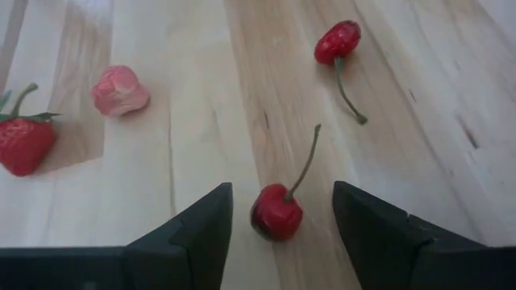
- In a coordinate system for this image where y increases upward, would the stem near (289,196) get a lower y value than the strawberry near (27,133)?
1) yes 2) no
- 1) yes
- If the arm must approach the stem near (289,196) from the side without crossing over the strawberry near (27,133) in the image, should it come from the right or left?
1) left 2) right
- 2) right
